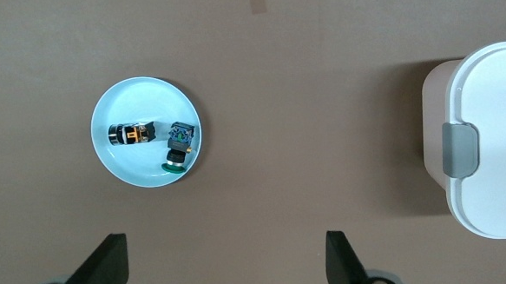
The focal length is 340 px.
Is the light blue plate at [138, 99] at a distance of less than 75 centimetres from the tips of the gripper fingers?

yes

